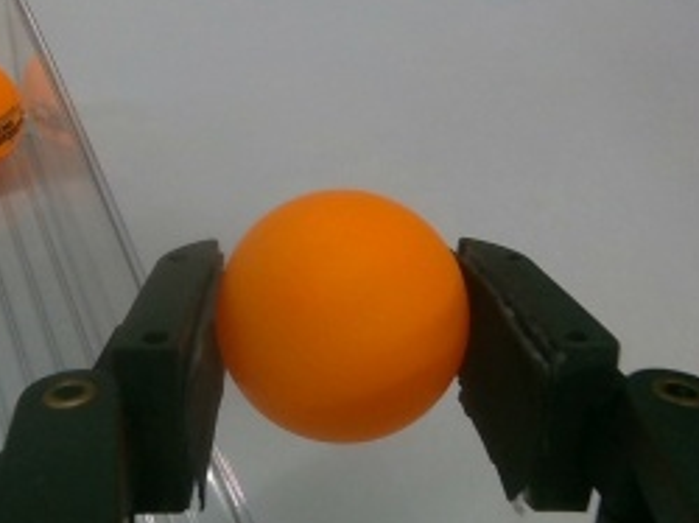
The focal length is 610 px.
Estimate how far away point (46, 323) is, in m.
0.208
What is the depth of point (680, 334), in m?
0.271
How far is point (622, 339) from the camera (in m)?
0.261
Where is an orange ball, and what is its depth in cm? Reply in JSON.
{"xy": [342, 300], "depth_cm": 7.1}
